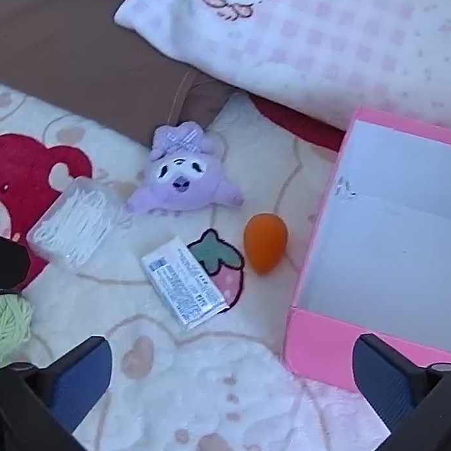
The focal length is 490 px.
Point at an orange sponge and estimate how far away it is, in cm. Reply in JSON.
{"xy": [266, 241], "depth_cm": 41.9}
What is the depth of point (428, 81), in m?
0.438
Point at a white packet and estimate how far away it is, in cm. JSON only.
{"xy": [183, 282], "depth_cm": 40.8}
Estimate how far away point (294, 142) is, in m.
0.513
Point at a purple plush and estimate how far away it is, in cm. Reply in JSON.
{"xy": [181, 178], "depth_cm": 45.5}
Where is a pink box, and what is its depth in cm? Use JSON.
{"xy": [325, 350], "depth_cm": 31.8}
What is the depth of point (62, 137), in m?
0.537
